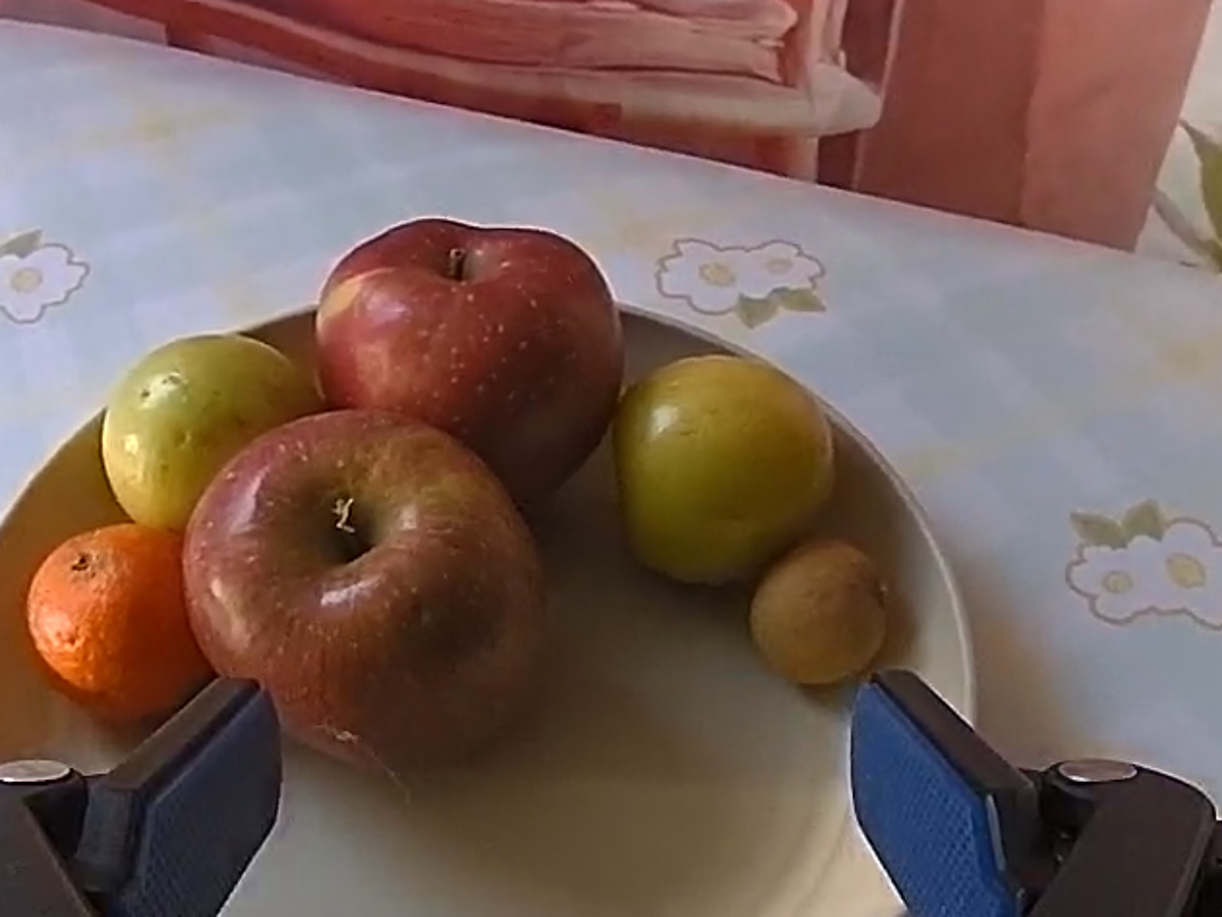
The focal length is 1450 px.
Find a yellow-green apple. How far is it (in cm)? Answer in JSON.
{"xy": [196, 414], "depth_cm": 28.2}
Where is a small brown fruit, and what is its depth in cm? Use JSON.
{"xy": [818, 610], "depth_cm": 27.6}
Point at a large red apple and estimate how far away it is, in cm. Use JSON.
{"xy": [364, 592], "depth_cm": 23.7}
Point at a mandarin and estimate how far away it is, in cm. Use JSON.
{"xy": [115, 610], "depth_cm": 26.0}
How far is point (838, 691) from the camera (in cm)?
28.4
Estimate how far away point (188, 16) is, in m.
0.60
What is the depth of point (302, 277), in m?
0.39
